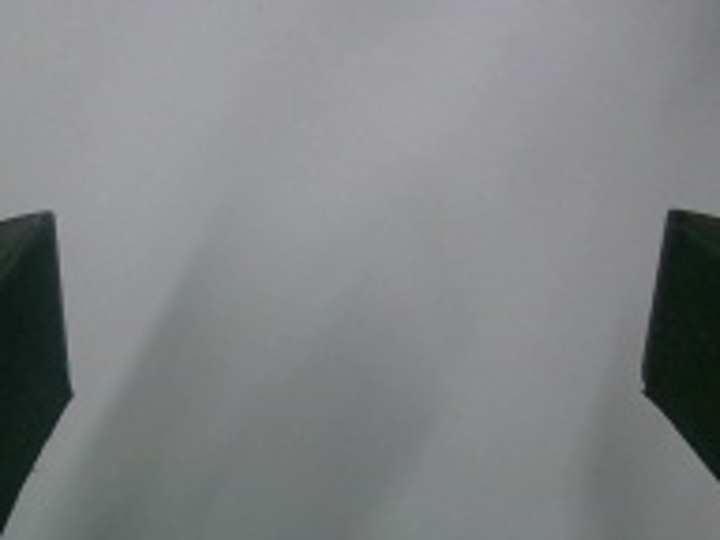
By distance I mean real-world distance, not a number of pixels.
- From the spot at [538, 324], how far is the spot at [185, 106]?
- About 0.074 m apart.
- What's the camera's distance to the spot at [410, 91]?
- About 0.153 m.
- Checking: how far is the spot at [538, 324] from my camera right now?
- 0.145 m, roughly.
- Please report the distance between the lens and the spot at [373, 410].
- 0.137 m.
